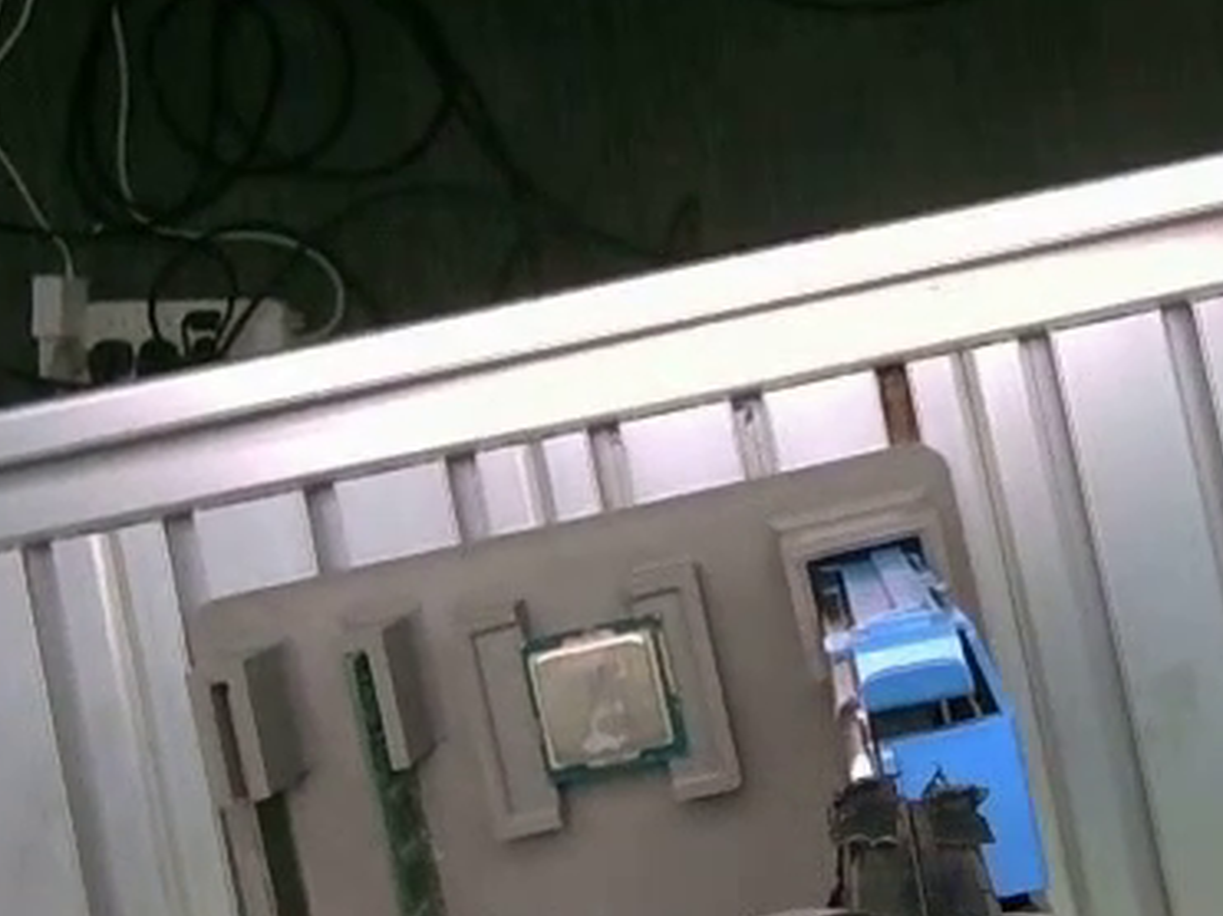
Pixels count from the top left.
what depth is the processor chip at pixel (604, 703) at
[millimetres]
It's 327 millimetres away.
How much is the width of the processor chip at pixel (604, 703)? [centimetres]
My estimate is 3.3 centimetres.
